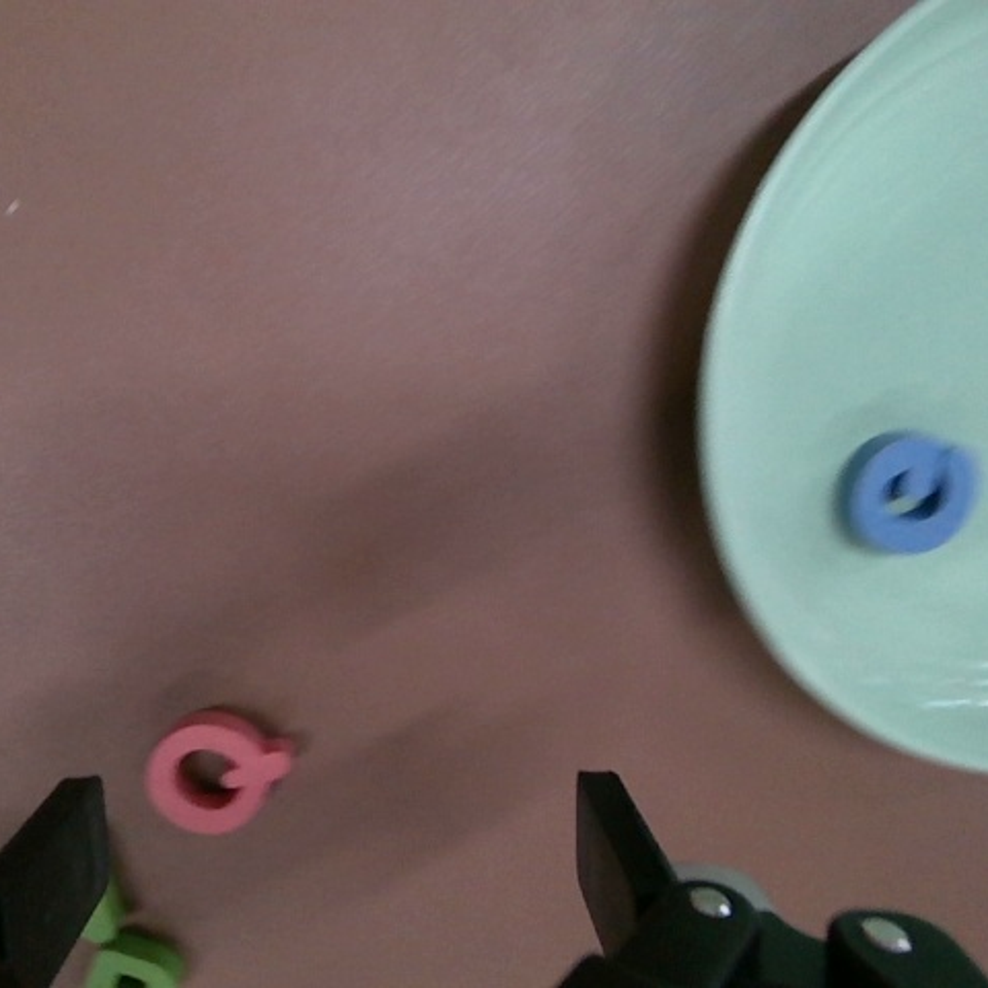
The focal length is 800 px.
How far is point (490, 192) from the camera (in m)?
0.194
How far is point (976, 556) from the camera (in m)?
0.212
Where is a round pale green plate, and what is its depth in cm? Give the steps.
Pixel: (879, 307)
Opposite edges: (873, 44), (873, 733)
Span in pixels = 733 - 44 = 689 px
Physical span ≈ 15.7 cm
Distance = focal length × physical span / span in pixels = 800 × 15.7 / 689 = 18.2 cm
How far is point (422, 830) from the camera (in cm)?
22.7
